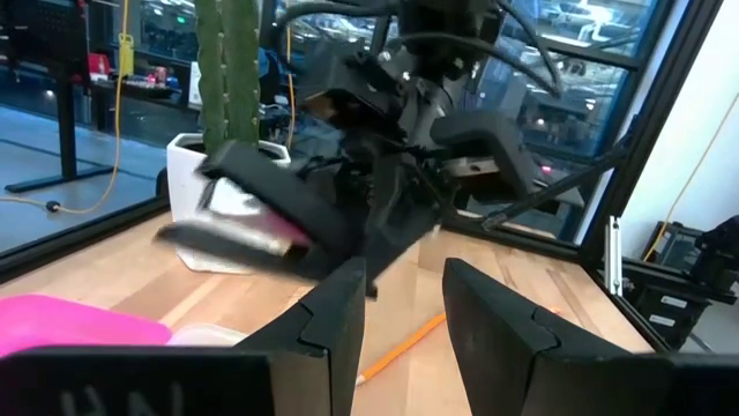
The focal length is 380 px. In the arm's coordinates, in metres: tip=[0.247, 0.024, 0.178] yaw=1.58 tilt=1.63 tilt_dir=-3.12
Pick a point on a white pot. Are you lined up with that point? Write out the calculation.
White pot: at (188, 184)
Where the gripper would land, going straight down: below the image
Offset right in the image ≈ -0.193 m
Offset up in the image ≈ 0.289 m
Image right, in the arm's axes = (cos(yaw), sin(yaw)) = (cos(1.58), sin(1.58)) = (-0.009, 1.000)
Image up, in the arm's axes = (-sin(yaw), cos(yaw)) = (-1.000, -0.009)
Move = offset right × image right + offset up × image up = -0.193 × (-0.009, 1.000) + 0.289 × (-1.000, -0.009) = (-0.287, -0.196) m
Goal = tip + move = (0.247, 0.024) + (-0.287, -0.196) = (-0.040, -0.172) m
Length of the move = √((-0.287)² + (-0.196)²) = 0.348 m
Lined up (within 0.02 m)? 0.348 ≥ 0.02, so no
